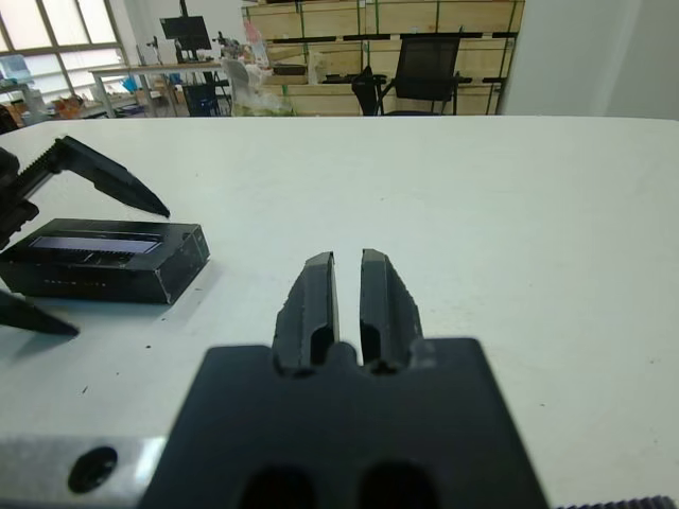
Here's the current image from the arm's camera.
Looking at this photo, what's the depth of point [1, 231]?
~18.0 centimeters
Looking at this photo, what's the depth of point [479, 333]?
~16.2 centimeters
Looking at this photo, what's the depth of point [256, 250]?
~23.9 centimeters
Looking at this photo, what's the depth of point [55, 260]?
~18.6 centimeters
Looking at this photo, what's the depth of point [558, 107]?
~210.5 centimeters
